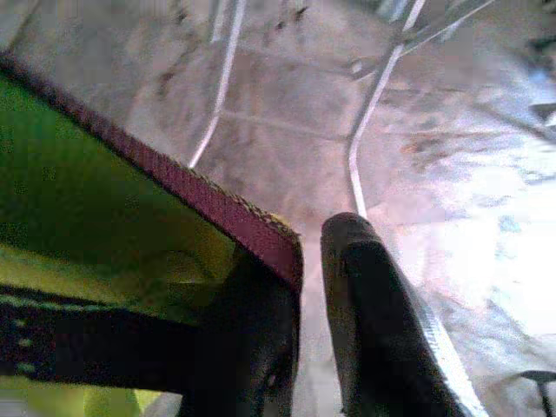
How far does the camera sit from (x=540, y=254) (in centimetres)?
107.3

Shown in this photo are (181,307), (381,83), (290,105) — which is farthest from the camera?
(290,105)

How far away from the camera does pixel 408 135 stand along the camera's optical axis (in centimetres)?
108.2

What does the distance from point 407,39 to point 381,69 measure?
0.237 feet

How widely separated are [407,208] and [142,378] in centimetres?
98.9

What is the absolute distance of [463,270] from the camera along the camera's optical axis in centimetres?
95.8

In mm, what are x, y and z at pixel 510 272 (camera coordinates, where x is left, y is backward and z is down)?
(-664, -1008, 196)

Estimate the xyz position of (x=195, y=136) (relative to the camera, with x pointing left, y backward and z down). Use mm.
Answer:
(204, -858, -164)

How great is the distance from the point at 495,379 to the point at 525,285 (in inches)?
11.74

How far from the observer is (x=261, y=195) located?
849 millimetres

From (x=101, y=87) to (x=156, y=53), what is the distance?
6.71 inches

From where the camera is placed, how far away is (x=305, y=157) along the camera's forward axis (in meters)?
0.923

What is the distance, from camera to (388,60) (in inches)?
27.08

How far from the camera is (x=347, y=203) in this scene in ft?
2.988

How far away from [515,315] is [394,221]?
424mm

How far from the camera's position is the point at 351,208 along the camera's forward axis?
907 mm

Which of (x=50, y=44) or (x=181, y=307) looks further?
(x=50, y=44)

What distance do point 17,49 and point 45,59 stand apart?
64 mm

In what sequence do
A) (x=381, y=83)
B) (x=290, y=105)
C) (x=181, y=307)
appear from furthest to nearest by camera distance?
1. (x=290, y=105)
2. (x=381, y=83)
3. (x=181, y=307)

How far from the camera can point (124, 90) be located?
854mm

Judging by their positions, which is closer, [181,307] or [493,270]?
[181,307]

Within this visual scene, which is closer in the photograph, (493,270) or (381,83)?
(381,83)

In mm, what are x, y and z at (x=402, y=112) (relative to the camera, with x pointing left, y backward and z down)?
(-390, -1110, -288)
